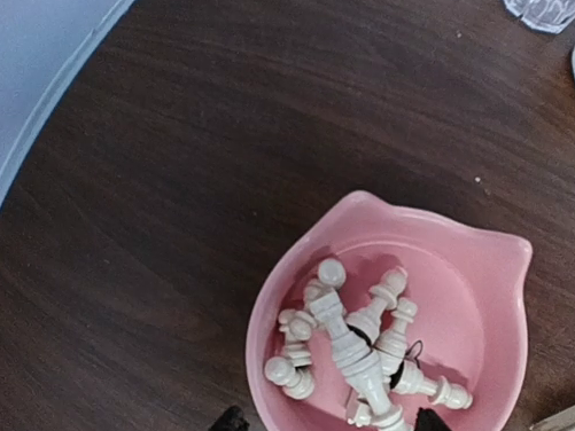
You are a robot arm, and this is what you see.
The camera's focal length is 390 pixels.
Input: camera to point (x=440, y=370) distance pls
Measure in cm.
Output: 17.6cm.
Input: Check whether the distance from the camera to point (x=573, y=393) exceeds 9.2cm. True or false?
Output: True.
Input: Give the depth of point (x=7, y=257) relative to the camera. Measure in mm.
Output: 212mm.
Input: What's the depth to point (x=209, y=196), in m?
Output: 0.213m.
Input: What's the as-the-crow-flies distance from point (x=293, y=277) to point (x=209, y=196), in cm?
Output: 7.2cm.
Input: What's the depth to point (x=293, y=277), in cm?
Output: 17.3cm.
